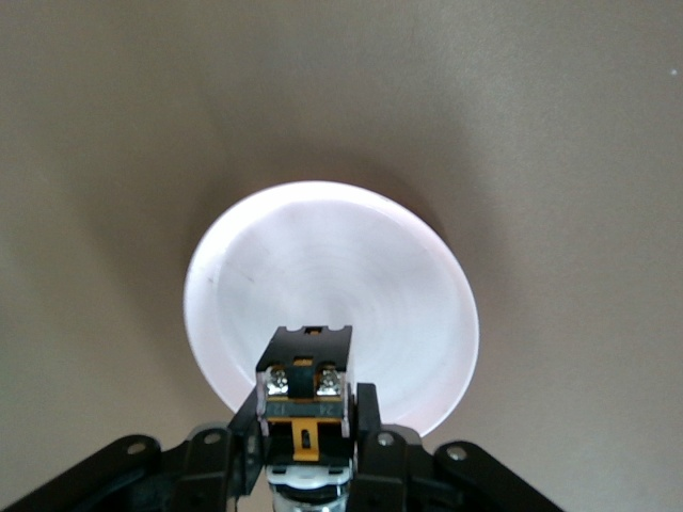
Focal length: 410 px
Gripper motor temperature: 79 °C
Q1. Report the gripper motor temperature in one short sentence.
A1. The gripper motor temperature is 79 °C.

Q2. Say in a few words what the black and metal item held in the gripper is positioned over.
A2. a pale round dish

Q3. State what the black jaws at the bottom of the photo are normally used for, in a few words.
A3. gripping and holding objects

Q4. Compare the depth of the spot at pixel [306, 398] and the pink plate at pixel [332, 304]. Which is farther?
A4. the pink plate

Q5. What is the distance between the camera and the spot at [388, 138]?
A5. 230 millimeters

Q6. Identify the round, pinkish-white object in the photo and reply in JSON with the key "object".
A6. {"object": "plate"}

